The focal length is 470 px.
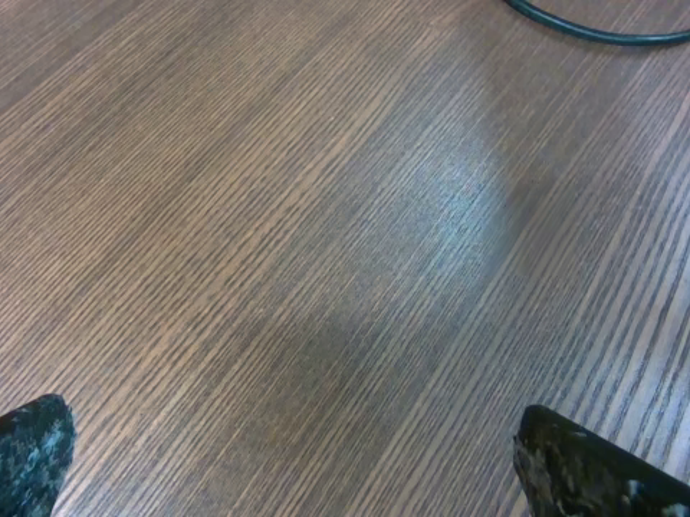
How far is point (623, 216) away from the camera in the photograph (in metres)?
0.23

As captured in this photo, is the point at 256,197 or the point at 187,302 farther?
the point at 256,197

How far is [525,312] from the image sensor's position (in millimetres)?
202

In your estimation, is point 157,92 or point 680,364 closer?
point 680,364

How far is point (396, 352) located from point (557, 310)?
2.82 inches

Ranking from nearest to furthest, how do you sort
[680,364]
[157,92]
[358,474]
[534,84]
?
1. [358,474]
2. [680,364]
3. [157,92]
4. [534,84]

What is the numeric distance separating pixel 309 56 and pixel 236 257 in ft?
0.39

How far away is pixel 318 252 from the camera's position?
202 mm

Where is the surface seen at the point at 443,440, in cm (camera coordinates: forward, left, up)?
(17.8, -3.6, -6.8)

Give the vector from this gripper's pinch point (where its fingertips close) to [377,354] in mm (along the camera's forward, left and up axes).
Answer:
(93, -23, -4)

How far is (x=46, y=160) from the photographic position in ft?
0.67

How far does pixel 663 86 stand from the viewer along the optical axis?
0.26 metres

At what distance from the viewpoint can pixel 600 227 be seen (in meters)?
0.22

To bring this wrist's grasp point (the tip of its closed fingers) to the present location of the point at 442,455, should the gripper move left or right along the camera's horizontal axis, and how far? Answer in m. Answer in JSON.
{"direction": "right", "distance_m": 0.046}

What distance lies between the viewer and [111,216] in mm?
197

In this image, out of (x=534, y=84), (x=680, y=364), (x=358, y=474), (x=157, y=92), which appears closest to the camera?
(x=358, y=474)

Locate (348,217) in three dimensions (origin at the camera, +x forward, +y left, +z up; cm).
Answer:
(21.0, -0.1, 1.8)

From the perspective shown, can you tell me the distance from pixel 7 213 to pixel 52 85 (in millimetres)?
74

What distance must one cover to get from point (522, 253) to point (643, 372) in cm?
6.5

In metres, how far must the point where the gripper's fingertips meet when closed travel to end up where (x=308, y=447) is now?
0.08

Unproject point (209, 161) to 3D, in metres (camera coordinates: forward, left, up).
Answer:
(0.214, 0.064, 0.046)

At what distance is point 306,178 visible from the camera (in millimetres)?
215

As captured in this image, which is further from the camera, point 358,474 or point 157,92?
point 157,92

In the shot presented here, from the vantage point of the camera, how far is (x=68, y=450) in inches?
3.52

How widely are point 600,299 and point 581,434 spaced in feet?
0.47

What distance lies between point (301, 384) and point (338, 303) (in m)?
0.04

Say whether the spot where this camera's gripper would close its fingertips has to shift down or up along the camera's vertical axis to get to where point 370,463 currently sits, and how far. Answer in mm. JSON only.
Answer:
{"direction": "down", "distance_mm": 41}
